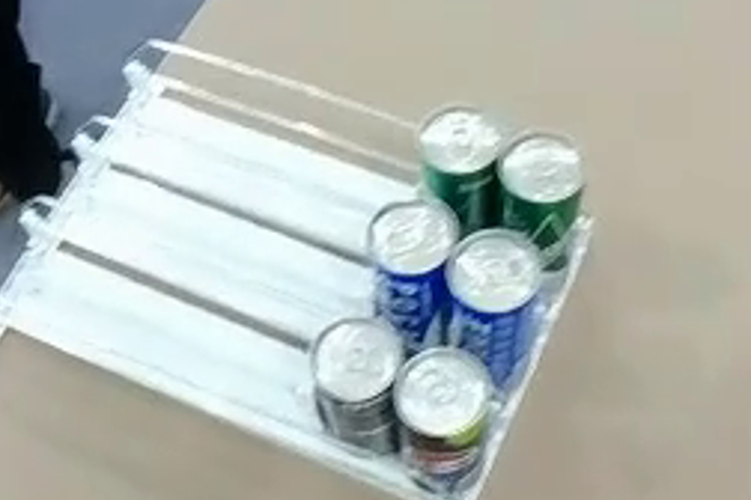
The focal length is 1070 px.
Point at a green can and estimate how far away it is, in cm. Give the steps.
Position in the image: (543, 180)
Opposite edges: (502, 200), (582, 200)
Apparent span = 582 - 502 = 80 px
True span ~ 4.7 cm
Depth = focal length * true span / apparent span = 1070 * 4.7 / 80 = 62.9 cm
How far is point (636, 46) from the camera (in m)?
0.827
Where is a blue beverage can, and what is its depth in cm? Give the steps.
Position in the image: (499, 263)
Opposite edges: (454, 309), (537, 309)
Apparent span = 537 - 454 = 83 px
True span ~ 4.7 cm
Depth = focal length * true span / apparent span = 1070 * 4.7 / 83 = 60.6 cm
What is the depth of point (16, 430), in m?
0.728
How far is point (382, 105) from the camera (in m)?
0.817
